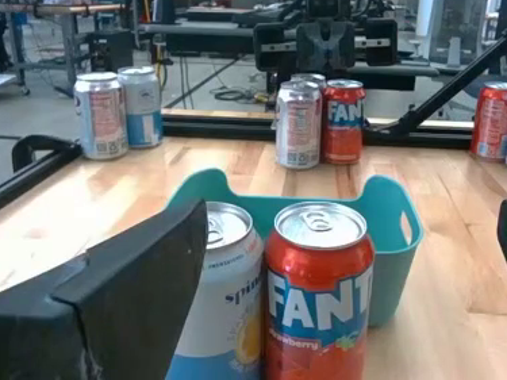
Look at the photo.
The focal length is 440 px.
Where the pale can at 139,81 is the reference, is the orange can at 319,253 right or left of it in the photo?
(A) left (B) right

(B)

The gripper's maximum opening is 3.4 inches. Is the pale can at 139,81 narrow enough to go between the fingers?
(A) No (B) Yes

(B)

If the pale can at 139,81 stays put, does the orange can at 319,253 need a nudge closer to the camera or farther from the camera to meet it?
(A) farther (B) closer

(A)

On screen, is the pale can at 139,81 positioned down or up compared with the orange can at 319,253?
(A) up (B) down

(A)

